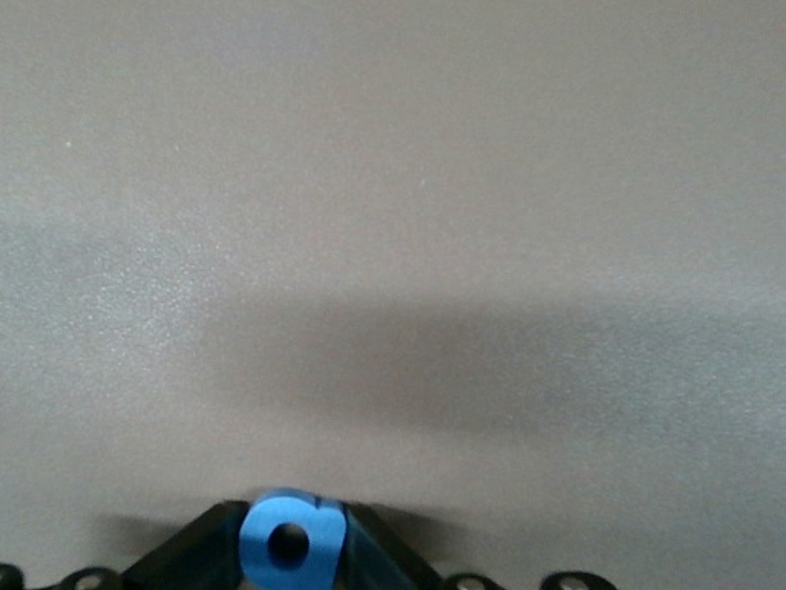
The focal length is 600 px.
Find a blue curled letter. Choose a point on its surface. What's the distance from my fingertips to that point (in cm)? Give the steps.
Where the fingertips would meet: pixel (293, 545), depth ≈ 16.4 cm
Blue curled letter: pixel (293, 529), depth ≈ 14.9 cm
Forward = object depth − fingertip depth = 14.9 − 16.4 = -1.5 cm
Right of the fingertips ≈ 0.1 cm
Down from the fingertips ≈ -1.0 cm
Straight-line distance = √(forward² + right² + down²) = √((-1.5)² + 0.1² + (-1.0)²) = 1.8 cm
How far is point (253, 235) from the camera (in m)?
0.151
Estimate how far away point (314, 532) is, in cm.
14.1
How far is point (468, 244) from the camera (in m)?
0.150
